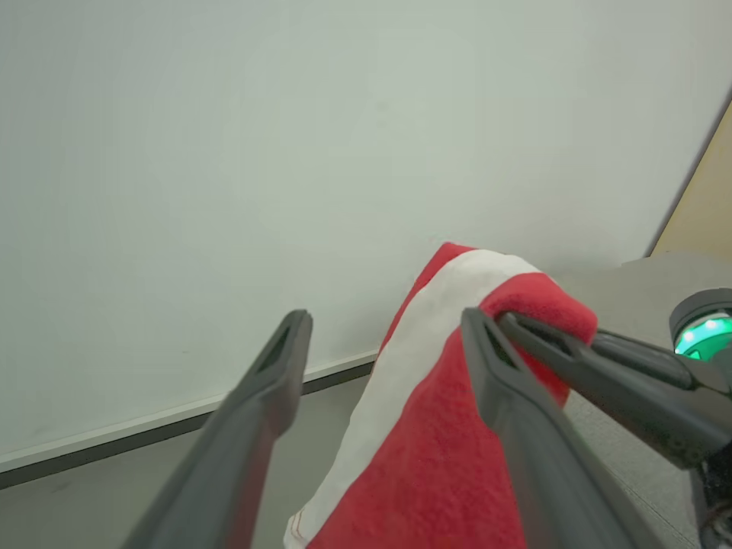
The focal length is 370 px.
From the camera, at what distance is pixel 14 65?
0.382 meters

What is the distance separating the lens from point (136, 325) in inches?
22.32

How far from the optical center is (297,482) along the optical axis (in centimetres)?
66.6

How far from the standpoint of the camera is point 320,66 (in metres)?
0.542

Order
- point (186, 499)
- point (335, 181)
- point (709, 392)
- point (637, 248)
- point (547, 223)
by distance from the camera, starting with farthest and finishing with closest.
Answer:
point (637, 248) → point (547, 223) → point (335, 181) → point (709, 392) → point (186, 499)

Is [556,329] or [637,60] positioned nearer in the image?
[556,329]

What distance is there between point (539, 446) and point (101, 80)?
55.1 cm

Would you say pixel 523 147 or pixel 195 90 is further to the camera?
pixel 523 147

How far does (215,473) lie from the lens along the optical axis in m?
0.065

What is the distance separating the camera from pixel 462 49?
645mm

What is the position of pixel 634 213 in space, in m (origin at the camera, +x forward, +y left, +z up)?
(1.250, -0.927, 0.214)

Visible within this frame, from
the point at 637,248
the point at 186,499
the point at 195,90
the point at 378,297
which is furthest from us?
the point at 637,248

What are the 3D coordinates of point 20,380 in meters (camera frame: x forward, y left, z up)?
(0.512, 0.489, -0.150)

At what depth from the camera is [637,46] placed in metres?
0.860

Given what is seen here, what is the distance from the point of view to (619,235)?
4.188ft

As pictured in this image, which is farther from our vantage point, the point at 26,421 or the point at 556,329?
the point at 26,421

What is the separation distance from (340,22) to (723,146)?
134.0cm

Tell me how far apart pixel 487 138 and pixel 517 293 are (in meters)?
0.699

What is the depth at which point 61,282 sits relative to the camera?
0.490 meters

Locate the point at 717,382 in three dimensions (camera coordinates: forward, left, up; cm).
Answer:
(13.0, -13.3, -4.1)

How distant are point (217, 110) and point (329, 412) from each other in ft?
2.007

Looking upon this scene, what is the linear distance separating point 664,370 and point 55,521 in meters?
0.811

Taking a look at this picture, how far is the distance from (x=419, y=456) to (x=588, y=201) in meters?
1.142
